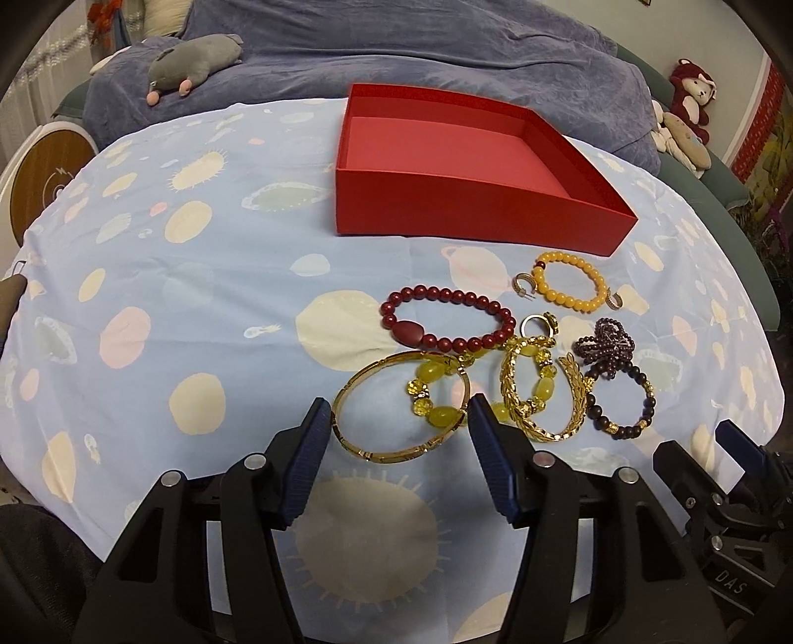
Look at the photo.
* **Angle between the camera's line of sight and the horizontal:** 57°
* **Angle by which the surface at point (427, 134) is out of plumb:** 89°
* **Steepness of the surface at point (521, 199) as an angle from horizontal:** 89°
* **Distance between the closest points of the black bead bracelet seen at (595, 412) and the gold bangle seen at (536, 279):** 0.043 meters
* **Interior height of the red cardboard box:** 0.048 meters
